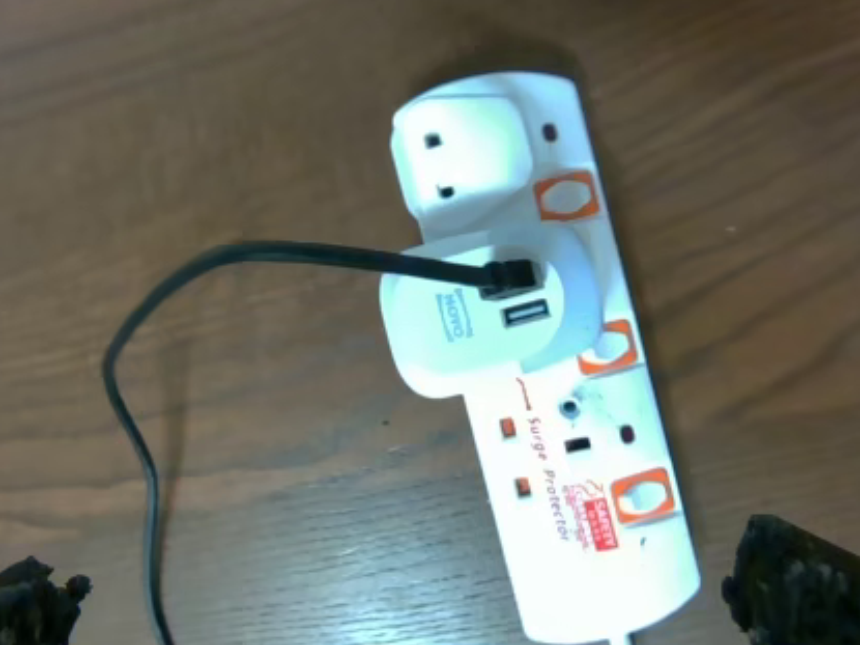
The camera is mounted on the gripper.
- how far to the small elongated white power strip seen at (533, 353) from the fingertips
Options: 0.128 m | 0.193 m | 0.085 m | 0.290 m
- 0.128 m
